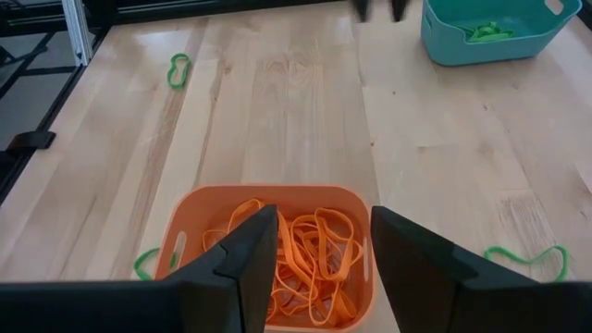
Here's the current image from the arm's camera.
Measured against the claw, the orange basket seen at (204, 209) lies left.
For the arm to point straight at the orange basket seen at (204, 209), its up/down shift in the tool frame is 7.0 cm down.
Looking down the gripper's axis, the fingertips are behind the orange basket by 13.6 cm.
